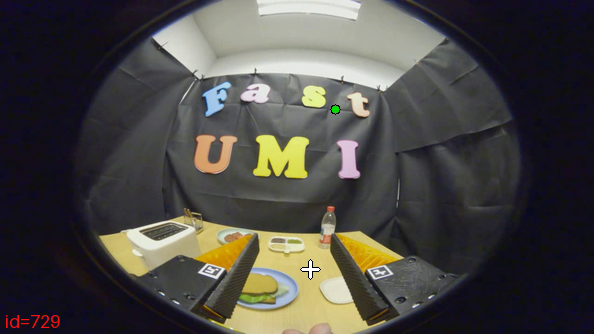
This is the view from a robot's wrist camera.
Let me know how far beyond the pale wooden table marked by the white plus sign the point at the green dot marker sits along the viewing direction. Roughly 689 mm
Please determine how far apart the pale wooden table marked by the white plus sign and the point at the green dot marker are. Roughly 1183 mm
